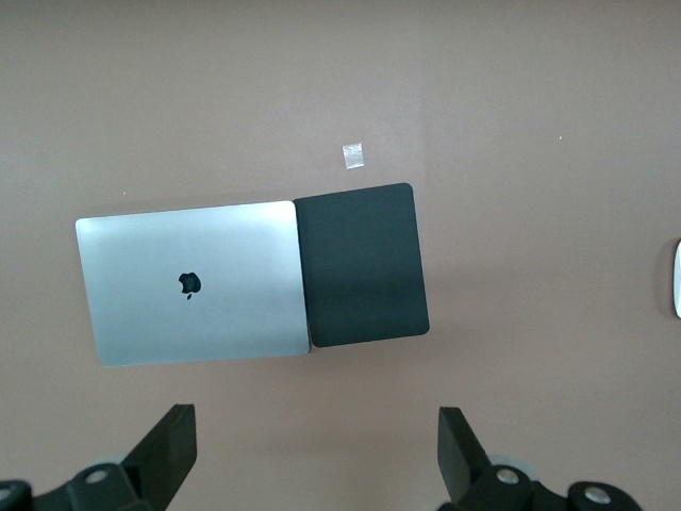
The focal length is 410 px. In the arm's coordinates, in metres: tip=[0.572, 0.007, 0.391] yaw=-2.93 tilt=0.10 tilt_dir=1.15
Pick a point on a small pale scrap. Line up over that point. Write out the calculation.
Small pale scrap: at (353, 154)
Spot straight below the gripper: (353, 257)
Offset right in the picture ≈ 0.003 m
Offset up in the picture ≈ 0.134 m
Picture right, in the arm's axes = (cos(yaw), sin(yaw)) = (cos(-2.93), sin(-2.93)) = (-0.978, -0.210)
Picture up, in the arm's axes = (-sin(yaw), cos(yaw)) = (0.210, -0.978)
Move = offset right × picture right + offset up × picture up = 0.003 × (-0.978, -0.210) + 0.134 × (0.210, -0.978) = (0.025, -0.132) m
Goal = tip + move = (0.572, 0.007) + (0.025, -0.132) = (0.597, -0.125) m
Distance to move = √(0.025² + (-0.132)²) = 0.134 m
Already lined up (within 0.02 m)? 0.134 ≥ 0.02, so no
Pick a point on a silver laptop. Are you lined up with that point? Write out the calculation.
Silver laptop: at (187, 284)
Spot straight below the gripper: (353, 257)
Offset right in the picture ≈ -0.221 m
Offset up in the picture ≈ -0.031 m
Picture right, in the arm's axes = (cos(yaw), sin(yaw)) = (cos(-2.93), sin(-2.93)) = (-0.978, -0.210)
Picture up, in the arm's axes = (-sin(yaw), cos(yaw)) = (0.210, -0.978)
Move = offset right × picture right + offset up × picture up = -0.221 × (-0.978, -0.210) + (-0.031) × (0.210, -0.978) = (0.210, 0.077) m
Goal = tip + move = (0.572, 0.007) + (0.210, 0.077) = (0.782, 0.084) m
Distance to move = √(0.210² + 0.077²) = 0.224 m
Lined up (within 0.02 m)? 0.224 ≥ 0.02, so no
